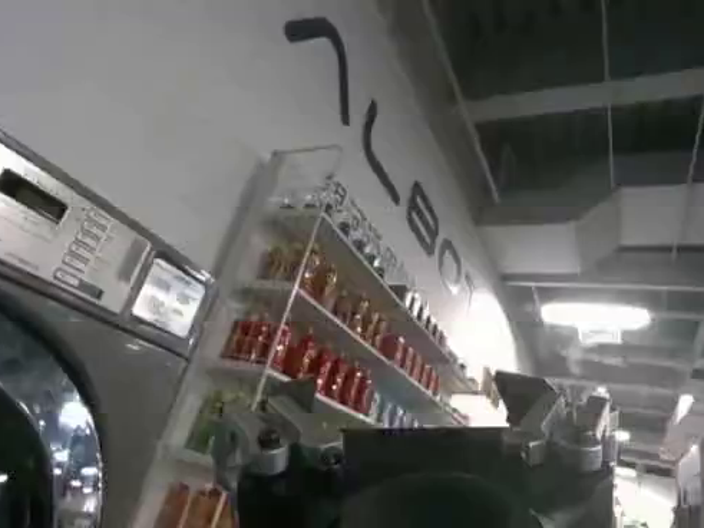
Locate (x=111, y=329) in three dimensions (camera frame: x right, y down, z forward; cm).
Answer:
(-30.0, 8.2, 61.4)

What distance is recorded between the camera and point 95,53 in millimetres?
1463

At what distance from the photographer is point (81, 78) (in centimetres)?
143.0

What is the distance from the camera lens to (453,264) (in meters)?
4.386

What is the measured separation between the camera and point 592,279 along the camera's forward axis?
5.454m

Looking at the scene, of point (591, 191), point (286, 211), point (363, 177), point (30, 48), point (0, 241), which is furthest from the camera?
point (591, 191)

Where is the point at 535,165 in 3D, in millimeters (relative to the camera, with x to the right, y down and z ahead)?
(2016, -1076, 5082)

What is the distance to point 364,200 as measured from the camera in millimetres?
2928

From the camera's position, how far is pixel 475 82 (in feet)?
13.580

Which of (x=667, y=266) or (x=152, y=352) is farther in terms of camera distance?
(x=667, y=266)

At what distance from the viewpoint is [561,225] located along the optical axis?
4489 millimetres

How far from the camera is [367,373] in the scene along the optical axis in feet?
8.316

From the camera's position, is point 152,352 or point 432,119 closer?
point 152,352

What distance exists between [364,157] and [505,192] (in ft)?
8.744

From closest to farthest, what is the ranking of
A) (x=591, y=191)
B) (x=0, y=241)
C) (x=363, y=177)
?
1. (x=0, y=241)
2. (x=363, y=177)
3. (x=591, y=191)

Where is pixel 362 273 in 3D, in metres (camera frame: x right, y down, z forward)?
(0.051, 0.044, 2.235)

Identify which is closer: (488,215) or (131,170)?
(131,170)

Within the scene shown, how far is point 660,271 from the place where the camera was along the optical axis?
5.110 meters

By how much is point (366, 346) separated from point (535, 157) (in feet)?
12.596

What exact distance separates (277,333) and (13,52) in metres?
1.103

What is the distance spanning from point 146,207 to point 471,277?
149.92 inches

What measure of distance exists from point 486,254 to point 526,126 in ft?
4.709

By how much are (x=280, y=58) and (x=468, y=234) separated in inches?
119.50
